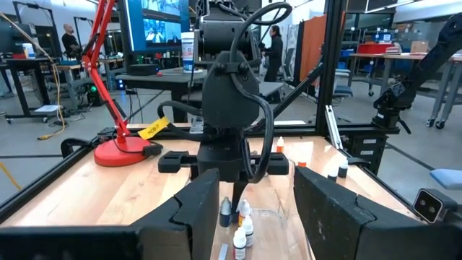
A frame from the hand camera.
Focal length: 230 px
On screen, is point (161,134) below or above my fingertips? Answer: Above.
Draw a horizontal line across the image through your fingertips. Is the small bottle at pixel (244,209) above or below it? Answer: Below.
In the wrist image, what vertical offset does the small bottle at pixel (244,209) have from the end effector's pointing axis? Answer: 200 mm down.
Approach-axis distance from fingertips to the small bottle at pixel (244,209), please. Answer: 229 mm.
